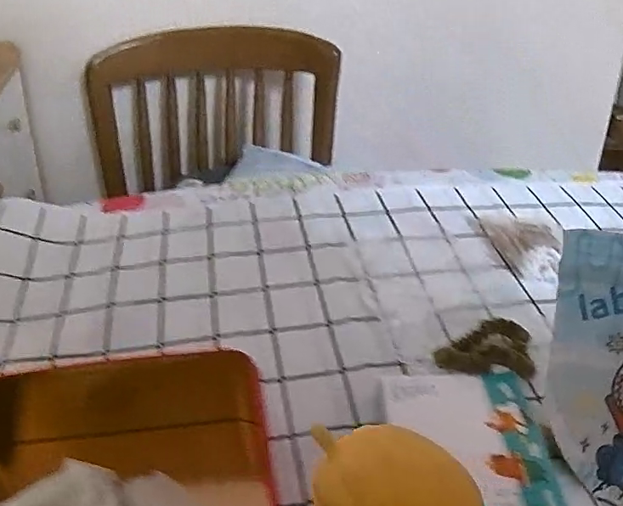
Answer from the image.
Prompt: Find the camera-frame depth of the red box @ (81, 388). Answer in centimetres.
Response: approximately 31.4 centimetres

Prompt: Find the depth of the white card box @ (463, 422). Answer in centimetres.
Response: approximately 32.2 centimetres

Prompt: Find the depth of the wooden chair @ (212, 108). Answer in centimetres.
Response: approximately 115.8 centimetres

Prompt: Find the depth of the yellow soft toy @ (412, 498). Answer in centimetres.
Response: approximately 13.3 centimetres

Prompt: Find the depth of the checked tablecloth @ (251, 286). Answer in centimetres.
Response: approximately 46.3 centimetres

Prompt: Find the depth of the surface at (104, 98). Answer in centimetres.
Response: approximately 107.9 centimetres

